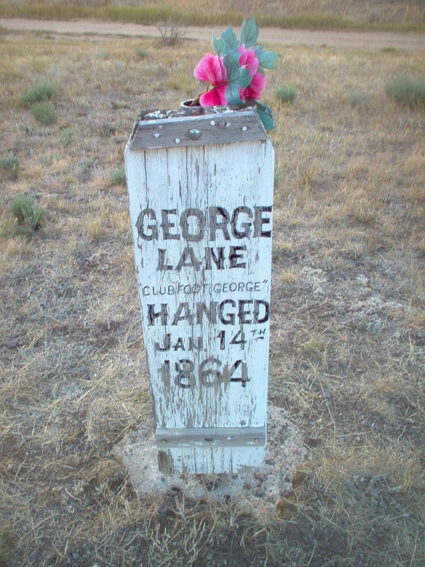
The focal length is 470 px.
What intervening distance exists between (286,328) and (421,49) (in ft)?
47.4

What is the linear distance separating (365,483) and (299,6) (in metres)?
24.4

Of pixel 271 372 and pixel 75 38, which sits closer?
pixel 271 372

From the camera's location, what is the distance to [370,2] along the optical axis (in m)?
22.2

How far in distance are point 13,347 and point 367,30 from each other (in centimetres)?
2092

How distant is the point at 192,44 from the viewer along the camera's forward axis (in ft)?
44.0

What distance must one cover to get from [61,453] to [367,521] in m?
1.36

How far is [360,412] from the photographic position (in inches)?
93.4

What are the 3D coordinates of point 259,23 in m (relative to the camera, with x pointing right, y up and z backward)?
(2.03, 11.14, -19.98)

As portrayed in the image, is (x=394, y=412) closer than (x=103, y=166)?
Yes

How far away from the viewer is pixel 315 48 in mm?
13594

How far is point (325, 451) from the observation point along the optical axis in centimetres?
215

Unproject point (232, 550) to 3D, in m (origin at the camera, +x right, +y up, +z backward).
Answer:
(0.07, -1.01, -1.77)

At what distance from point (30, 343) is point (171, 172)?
187 centimetres

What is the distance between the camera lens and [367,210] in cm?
438

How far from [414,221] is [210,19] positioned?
65.6 ft

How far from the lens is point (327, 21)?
20.3 meters

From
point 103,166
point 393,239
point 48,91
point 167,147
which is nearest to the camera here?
point 167,147

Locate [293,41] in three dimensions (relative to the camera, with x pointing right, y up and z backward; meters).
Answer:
(2.76, 8.30, -15.99)

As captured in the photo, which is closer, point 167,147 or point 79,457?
point 167,147

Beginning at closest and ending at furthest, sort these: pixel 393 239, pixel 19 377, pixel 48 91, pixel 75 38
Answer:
pixel 19 377 < pixel 393 239 < pixel 48 91 < pixel 75 38

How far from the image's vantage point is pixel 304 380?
2.57m

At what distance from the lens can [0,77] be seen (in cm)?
867
